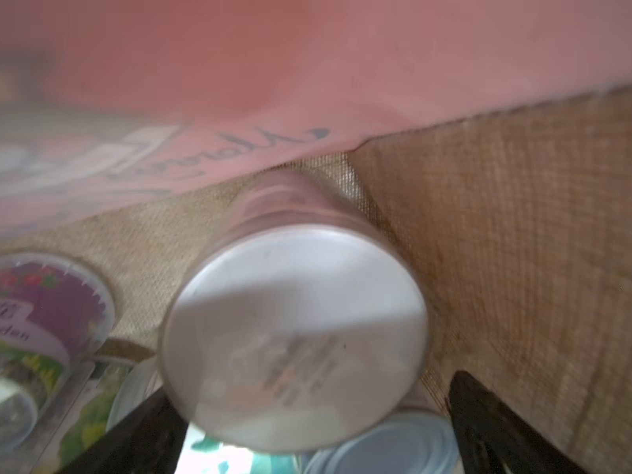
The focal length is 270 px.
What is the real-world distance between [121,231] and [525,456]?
22.0 cm

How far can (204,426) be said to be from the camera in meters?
0.078

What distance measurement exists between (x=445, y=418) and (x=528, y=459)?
0.084 metres

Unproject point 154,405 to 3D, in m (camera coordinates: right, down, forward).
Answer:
(-0.047, 0.046, 0.078)

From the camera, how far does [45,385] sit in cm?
14.2

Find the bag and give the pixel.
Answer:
(147, 265)

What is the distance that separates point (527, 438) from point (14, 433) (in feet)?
0.705

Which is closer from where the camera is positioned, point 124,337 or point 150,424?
point 150,424

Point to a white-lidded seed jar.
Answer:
(294, 348)

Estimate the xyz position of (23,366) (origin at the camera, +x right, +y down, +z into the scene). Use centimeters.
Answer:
(-14.6, 6.0, 13.5)

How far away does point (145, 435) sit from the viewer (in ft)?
0.238

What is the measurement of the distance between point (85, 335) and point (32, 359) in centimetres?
3.1

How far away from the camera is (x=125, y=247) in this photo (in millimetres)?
183

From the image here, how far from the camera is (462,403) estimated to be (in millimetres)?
86

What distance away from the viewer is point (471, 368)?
127mm

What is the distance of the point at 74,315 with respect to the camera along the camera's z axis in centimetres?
16.5

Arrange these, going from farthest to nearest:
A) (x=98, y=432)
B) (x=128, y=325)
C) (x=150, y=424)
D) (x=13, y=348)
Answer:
(x=128, y=325)
(x=98, y=432)
(x=13, y=348)
(x=150, y=424)

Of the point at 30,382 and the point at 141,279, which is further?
the point at 141,279

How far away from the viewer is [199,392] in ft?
0.247
